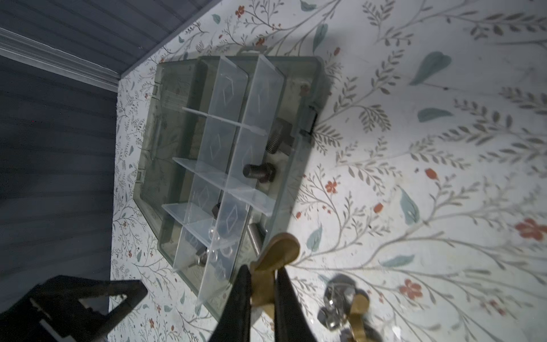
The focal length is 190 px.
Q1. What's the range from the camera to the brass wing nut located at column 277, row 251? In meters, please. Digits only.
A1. 0.096

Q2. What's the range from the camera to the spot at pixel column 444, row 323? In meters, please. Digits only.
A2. 0.155

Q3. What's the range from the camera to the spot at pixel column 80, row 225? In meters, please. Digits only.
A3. 0.563

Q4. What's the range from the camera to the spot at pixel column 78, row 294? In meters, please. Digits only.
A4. 0.148

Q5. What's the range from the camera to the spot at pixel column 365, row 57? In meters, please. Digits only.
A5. 0.198

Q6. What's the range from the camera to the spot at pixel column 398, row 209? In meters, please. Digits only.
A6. 0.176

